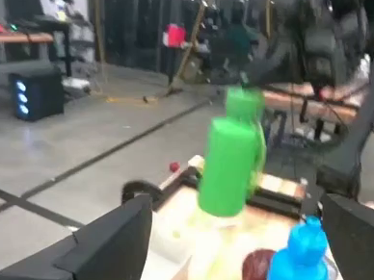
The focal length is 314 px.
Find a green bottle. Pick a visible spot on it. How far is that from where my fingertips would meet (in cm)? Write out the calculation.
Where the fingertips would meet: pixel (241, 208), depth ≈ 11.0 cm
Green bottle: pixel (227, 161), depth ≈ 42.3 cm
Forward = object depth - fingertip depth = 42.3 - 11.0 = 31.3 cm
Right of the fingertips ≈ 1.0 cm
Down from the fingertips ≈ -1.0 cm
Straight-line distance = √(forward² + right² + down²) = √(31.3² + 1.0² + (-1.0)²) = 31.3 cm
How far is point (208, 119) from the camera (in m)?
4.23
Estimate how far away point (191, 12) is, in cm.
475.6
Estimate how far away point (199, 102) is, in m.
4.91
